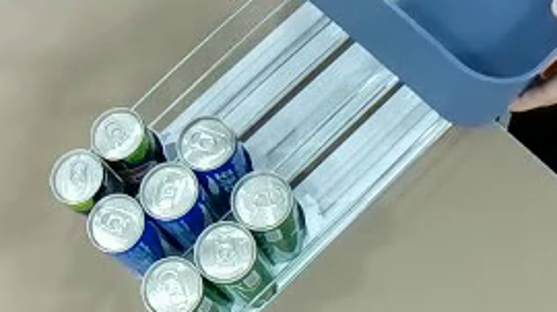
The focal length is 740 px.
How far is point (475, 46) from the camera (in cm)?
56.0
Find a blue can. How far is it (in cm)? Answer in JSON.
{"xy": [120, 230], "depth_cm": 61.6}
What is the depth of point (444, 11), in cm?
57.1
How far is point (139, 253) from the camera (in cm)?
62.8
